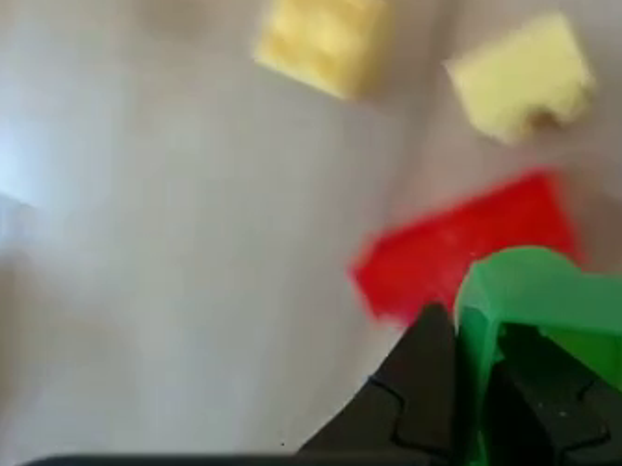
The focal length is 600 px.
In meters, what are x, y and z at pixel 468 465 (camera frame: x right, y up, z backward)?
(0.024, -0.035, -0.089)

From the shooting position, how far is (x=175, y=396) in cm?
25.2

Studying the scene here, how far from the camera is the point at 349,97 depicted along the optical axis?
0.599ft

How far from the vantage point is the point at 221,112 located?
220 millimetres

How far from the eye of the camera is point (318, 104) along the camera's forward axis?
0.673ft

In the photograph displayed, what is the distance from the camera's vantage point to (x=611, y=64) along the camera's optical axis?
166 mm

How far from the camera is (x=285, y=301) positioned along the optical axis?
225mm

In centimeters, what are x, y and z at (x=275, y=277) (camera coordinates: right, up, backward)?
(-1.2, -1.6, -22.4)

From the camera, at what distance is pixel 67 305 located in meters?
0.265

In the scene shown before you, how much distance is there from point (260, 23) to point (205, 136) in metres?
0.045

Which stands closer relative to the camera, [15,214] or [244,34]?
[244,34]

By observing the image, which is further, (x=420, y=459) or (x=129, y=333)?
(x=129, y=333)

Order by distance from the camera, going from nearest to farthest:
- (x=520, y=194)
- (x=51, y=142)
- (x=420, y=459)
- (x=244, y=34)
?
1. (x=420, y=459)
2. (x=520, y=194)
3. (x=244, y=34)
4. (x=51, y=142)

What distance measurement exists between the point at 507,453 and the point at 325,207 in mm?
142

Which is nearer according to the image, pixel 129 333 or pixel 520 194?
pixel 520 194

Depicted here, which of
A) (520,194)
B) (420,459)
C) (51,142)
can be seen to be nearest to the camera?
(420,459)

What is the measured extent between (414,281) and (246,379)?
0.317 ft

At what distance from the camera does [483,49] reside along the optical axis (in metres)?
0.180

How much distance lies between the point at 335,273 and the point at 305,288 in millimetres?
13

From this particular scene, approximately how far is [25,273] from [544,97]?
0.726ft

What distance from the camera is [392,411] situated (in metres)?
0.066

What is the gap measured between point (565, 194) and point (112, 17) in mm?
172

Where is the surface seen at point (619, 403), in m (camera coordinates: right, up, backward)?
(0.035, -0.019, -0.064)
